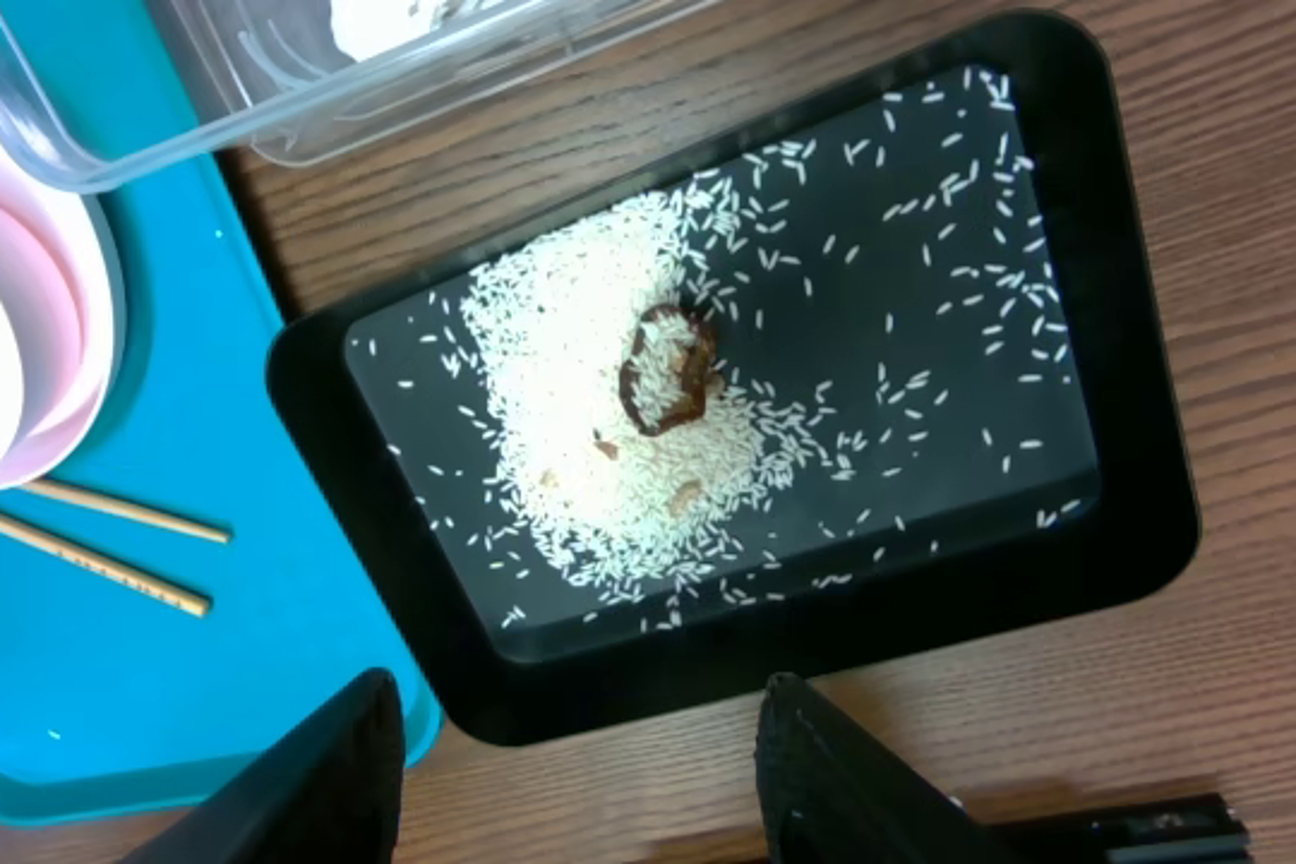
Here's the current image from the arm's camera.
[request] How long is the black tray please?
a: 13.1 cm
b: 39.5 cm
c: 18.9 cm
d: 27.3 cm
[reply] d
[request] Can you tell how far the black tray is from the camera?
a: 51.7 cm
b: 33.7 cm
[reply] b
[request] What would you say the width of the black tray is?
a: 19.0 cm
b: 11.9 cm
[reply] a
